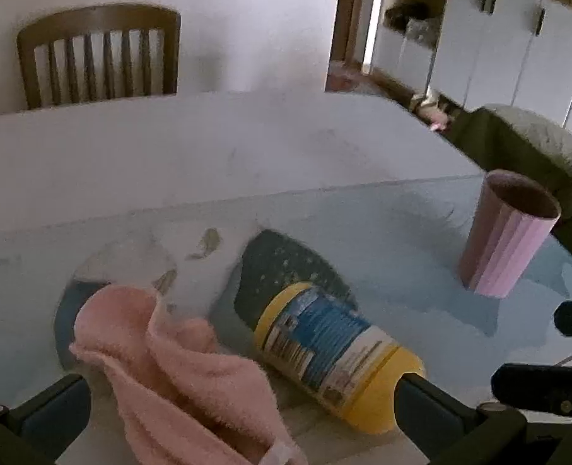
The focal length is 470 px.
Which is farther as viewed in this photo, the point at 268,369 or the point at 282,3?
the point at 282,3

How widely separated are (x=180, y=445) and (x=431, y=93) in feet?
9.503

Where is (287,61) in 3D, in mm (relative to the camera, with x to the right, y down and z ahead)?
(13, -571, 1512)

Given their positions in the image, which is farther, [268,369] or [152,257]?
[152,257]

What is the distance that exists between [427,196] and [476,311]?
190mm

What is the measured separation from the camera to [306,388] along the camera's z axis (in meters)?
0.294

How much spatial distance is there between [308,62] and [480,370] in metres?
1.370

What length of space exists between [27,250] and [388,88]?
2995mm

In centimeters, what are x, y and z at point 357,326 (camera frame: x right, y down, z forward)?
(4.6, 5.9, 29.6)

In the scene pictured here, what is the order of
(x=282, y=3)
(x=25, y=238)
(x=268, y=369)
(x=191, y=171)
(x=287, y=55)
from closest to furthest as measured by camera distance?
(x=268, y=369) → (x=25, y=238) → (x=191, y=171) → (x=282, y=3) → (x=287, y=55)

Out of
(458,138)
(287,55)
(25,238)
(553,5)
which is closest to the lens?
(25,238)

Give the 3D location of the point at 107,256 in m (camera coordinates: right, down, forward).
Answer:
(-0.162, 0.021, 0.411)

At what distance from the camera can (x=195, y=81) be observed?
1422mm

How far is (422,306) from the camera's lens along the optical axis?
0.412 metres

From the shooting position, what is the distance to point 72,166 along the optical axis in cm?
52.4

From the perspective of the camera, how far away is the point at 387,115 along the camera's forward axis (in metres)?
0.758

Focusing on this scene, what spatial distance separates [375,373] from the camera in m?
0.273

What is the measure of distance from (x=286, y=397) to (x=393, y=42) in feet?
10.160

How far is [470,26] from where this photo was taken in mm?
2340

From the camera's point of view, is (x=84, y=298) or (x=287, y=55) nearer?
(x=84, y=298)

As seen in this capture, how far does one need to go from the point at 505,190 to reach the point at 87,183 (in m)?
0.443

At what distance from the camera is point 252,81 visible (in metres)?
1.507

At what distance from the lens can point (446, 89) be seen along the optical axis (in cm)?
264.1
